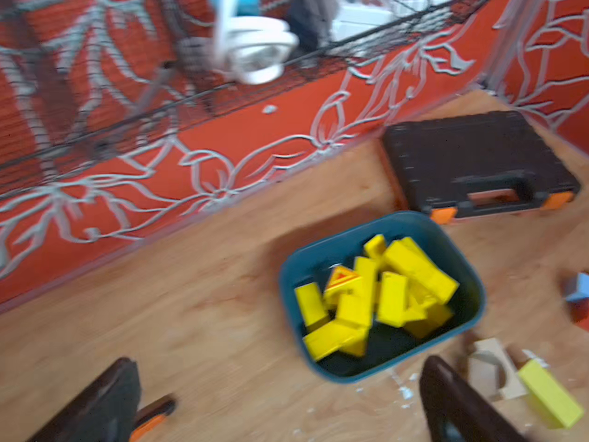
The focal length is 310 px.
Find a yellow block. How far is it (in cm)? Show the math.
Pixel: (549, 398)
Edges: (534, 409), (560, 384)
Size in pixels = sqrt((560 - 534)^2 + (409 - 384)^2) = 36 px
Physical size ≈ 3.9 cm
Distance = focal length * physical size / size in pixels = 310 * 3.9 / 36 = 33.6 cm
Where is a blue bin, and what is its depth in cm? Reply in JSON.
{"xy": [394, 344], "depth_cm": 41.5}
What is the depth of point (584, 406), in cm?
36.5
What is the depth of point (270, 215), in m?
0.547
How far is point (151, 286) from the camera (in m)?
0.482
